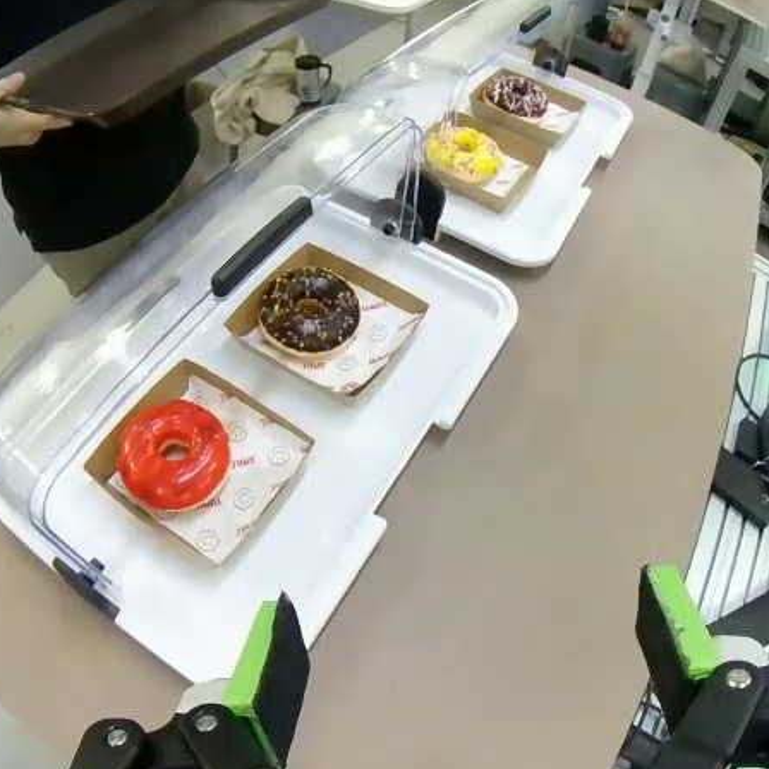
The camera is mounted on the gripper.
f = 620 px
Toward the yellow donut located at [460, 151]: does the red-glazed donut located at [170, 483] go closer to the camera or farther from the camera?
farther
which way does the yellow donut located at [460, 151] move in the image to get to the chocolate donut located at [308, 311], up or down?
down
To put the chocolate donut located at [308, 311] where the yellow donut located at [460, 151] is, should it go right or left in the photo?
right
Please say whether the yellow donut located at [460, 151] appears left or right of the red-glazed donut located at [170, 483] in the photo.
right
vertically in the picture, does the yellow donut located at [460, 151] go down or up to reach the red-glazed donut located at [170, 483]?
down
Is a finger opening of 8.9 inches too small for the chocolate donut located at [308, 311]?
nope
